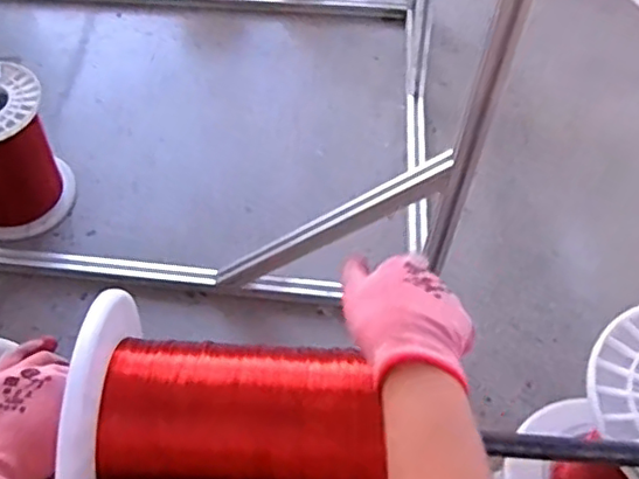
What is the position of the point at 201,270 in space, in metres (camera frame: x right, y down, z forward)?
(-0.195, 0.051, 1.111)

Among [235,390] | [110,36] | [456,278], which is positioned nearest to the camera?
[235,390]

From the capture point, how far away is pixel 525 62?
1512mm

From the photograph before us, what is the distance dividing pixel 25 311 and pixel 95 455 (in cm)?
71.2

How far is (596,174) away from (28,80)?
0.998m

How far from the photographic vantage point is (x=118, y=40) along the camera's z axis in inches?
59.90

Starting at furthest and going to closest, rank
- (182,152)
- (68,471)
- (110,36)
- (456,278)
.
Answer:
(110,36) → (182,152) → (456,278) → (68,471)

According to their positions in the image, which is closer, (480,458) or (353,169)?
(480,458)

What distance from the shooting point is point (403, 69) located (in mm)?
1459

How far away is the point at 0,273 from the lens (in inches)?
44.07

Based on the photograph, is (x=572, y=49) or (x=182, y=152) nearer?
(x=182, y=152)

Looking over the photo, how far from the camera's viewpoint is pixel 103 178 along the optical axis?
4.156 ft

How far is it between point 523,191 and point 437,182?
47.2 cm

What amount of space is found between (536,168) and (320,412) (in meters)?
0.955

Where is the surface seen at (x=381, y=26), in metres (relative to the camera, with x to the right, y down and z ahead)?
(0.132, -0.477, 1.564)

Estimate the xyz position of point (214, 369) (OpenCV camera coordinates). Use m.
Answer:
(-0.077, 0.094, 0.492)

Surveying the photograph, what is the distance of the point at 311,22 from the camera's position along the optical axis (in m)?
1.587

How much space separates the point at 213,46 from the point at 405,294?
1.230m

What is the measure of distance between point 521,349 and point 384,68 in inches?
26.21

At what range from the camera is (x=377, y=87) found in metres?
1.422

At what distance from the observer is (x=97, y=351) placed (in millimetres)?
456

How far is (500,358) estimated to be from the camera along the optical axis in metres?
1.079

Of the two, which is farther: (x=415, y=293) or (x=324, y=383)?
(x=324, y=383)
